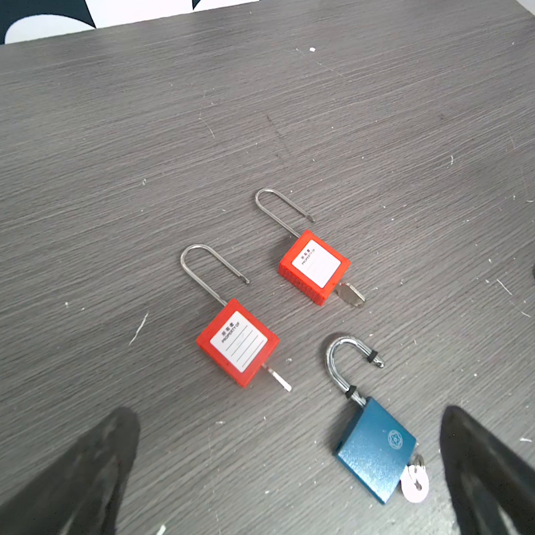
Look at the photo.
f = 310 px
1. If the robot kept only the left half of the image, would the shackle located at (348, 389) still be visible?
No
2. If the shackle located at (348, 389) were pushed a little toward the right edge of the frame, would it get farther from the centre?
Yes
